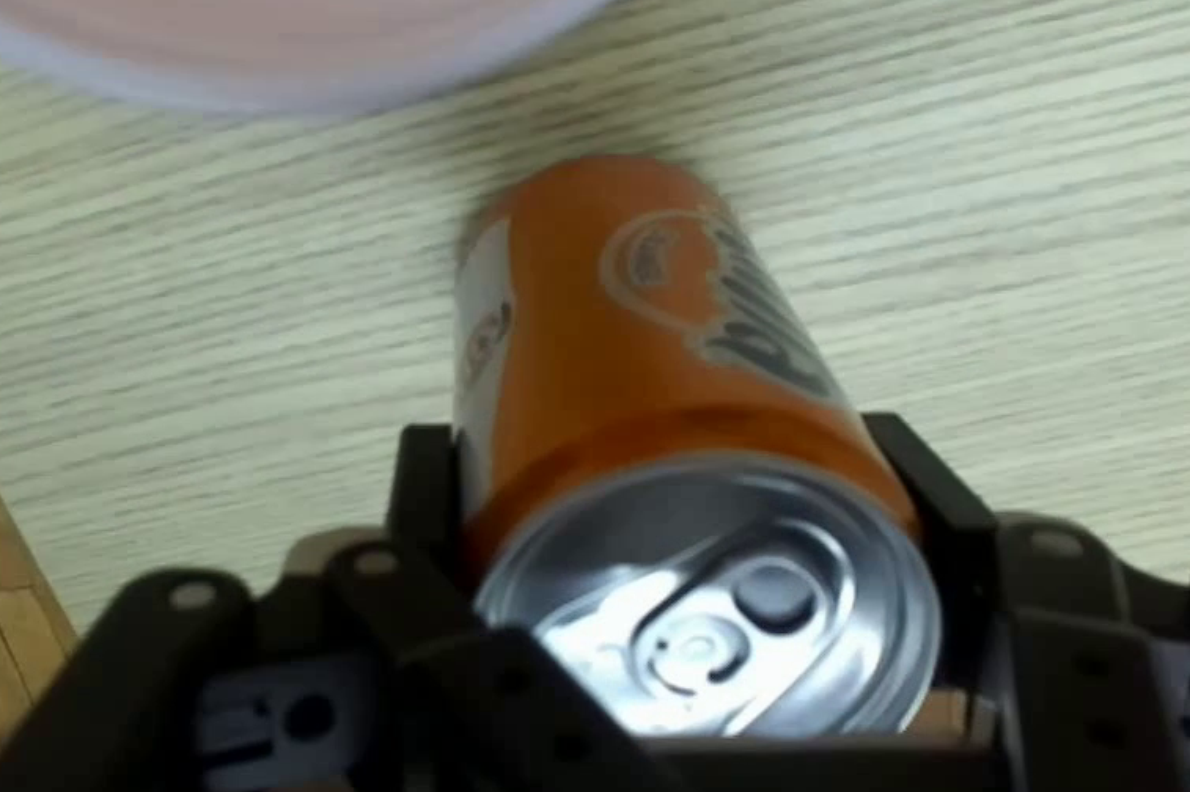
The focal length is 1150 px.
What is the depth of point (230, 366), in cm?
24.0
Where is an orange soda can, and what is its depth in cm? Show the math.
Location: (632, 308)
Opposite edges: (460, 471), (867, 432)
Size in the image = sqrt((867 - 460)**2 + (471 - 432)**2) = 409 px
Actual size ~ 4.7 cm
Distance = focal length * actual size / size in the image = 1150 * 4.7 / 409 = 13.2 cm
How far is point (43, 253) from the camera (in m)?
0.230
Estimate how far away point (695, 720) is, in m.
0.133
